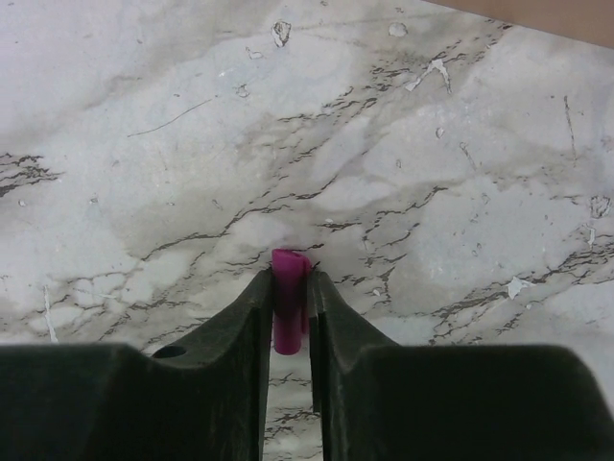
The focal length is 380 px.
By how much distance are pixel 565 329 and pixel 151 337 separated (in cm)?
17.3

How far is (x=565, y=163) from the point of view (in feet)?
0.462

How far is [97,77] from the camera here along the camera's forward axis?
5.48 inches

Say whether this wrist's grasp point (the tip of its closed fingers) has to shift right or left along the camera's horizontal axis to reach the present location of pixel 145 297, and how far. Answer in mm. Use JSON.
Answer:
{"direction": "left", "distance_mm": 61}

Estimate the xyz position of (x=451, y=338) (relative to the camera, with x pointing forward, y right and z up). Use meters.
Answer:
(0.156, 0.059, -0.044)

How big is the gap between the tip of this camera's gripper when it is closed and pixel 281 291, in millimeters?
7

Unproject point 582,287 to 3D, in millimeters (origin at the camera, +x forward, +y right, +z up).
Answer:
(150, 110, -22)

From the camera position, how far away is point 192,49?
136 mm

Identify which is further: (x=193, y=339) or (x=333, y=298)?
(x=333, y=298)

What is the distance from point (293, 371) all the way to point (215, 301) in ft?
0.146

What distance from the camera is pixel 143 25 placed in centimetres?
13.5

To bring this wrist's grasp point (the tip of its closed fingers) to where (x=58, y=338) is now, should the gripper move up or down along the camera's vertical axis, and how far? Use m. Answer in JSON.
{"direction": "down", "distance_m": 0.027}

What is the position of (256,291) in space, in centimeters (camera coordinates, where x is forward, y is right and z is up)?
(11.7, -1.6, -1.8)

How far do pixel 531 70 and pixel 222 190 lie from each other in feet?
0.401

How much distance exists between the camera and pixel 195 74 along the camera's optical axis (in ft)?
0.453

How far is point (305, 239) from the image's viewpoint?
149mm

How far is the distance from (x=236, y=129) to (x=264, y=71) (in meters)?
0.023

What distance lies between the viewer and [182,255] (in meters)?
0.152

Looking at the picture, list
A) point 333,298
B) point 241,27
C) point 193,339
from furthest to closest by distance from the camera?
point 241,27 → point 333,298 → point 193,339

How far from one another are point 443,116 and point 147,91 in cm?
11.0

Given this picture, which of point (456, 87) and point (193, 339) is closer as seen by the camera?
point (193, 339)

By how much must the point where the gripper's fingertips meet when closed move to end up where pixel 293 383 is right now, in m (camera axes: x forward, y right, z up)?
(0.013, 0.000, -0.047)

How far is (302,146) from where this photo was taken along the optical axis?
0.467 ft

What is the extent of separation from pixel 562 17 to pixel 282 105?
99 millimetres

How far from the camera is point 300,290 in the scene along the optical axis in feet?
0.485

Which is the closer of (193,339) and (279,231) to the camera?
(193,339)

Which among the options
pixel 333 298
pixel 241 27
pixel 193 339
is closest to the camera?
pixel 193 339
